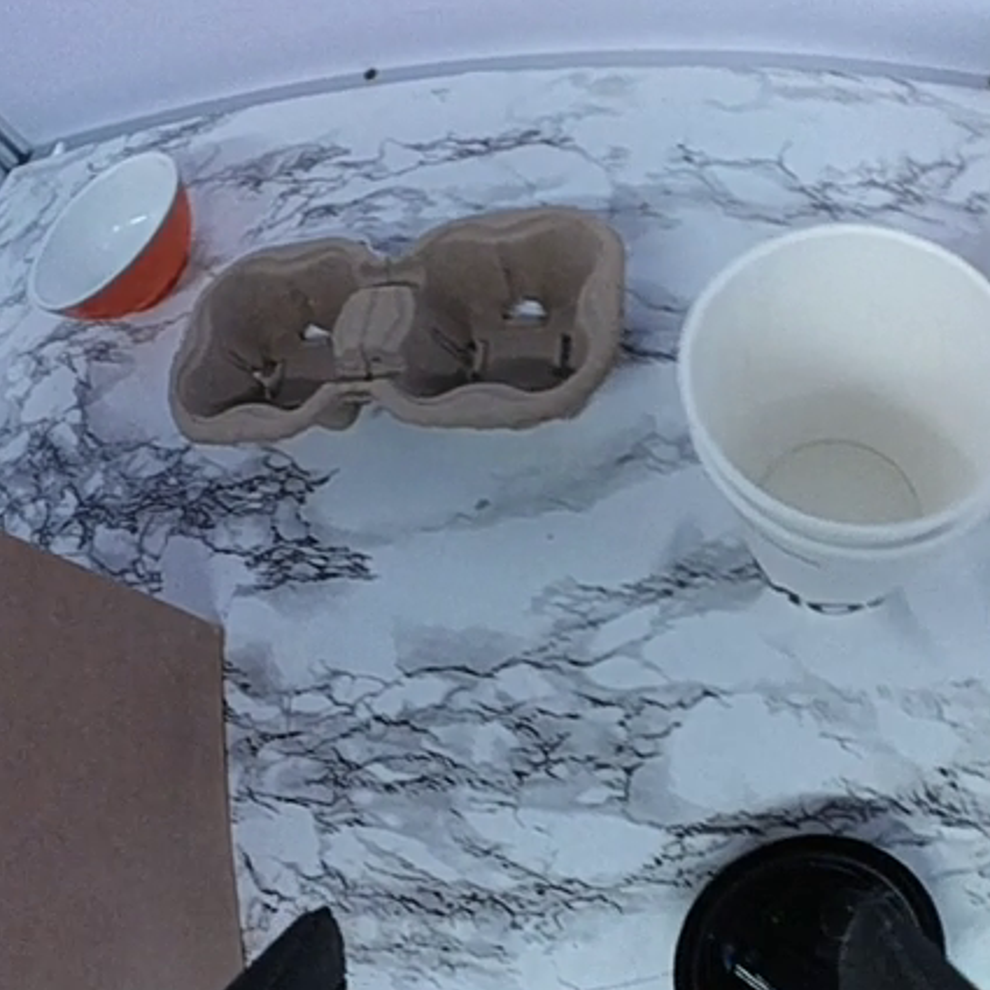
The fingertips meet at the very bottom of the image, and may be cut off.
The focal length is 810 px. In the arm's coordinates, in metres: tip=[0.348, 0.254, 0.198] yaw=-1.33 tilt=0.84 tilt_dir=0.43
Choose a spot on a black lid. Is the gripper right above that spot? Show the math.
Black lid: at (762, 932)
Going straight down, the gripper lands at: (701, 880)
Gap right in the picture ~ 0.022 m
Gap up in the picture ~ -0.020 m
Picture right, in the arm's axes = (cos(yaw), sin(yaw)) = (cos(-1.33), sin(-1.33)) = (0.238, -0.971)
Picture up, in the arm's axes = (-sin(yaw), cos(yaw)) = (0.971, 0.238)
Move = gap right * picture right + gap up * picture up = 0.022 * (0.238, -0.971) + (-0.020) * (0.971, 0.238) = (-0.014, -0.026) m
Target = tip + move = (0.348, 0.254) + (-0.014, -0.026) = (0.334, 0.228) m
Length of the move = sqrt((-0.014)**2 + (-0.026)**2) = 0.030 m
Lined up (within 0.02 m)? 0.030 >= 0.02, so no
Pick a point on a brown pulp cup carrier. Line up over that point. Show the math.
Brown pulp cup carrier: at (490, 331)
Going straight down, the gripper lands at: (701, 880)
Gap right in the picture ~ -0.082 m
Gap up in the picture ~ 0.233 m
Picture right, in the arm's axes = (cos(yaw), sin(yaw)) = (cos(-1.33), sin(-1.33)) = (0.238, -0.971)
Picture up, in the arm's axes = (-sin(yaw), cos(yaw)) = (0.971, 0.238)
Move = gap right * picture right + gap up * picture up = -0.082 * (0.238, -0.971) + 0.233 * (0.971, 0.238) = (0.207, 0.135) m
Target = tip + move = (0.348, 0.254) + (0.207, 0.135) = (0.555, 0.389) m
Length of the move = sqrt(0.207**2 + 0.135**2) = 0.247 m
Lined up before the move (within 0.02 m)? 0.247 >= 0.02, so no
